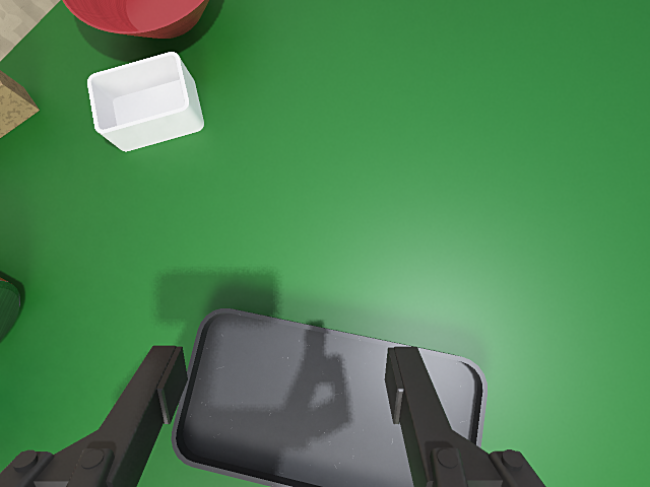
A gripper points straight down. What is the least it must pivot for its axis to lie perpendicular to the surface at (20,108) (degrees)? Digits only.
90
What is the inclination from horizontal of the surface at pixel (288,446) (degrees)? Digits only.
0
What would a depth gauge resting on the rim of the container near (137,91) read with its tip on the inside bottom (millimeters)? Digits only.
30
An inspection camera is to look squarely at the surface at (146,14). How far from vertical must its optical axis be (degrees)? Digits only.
0
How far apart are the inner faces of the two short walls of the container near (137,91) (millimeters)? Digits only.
69
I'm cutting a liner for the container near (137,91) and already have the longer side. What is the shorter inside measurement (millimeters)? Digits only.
47
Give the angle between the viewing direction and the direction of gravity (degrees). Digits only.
12
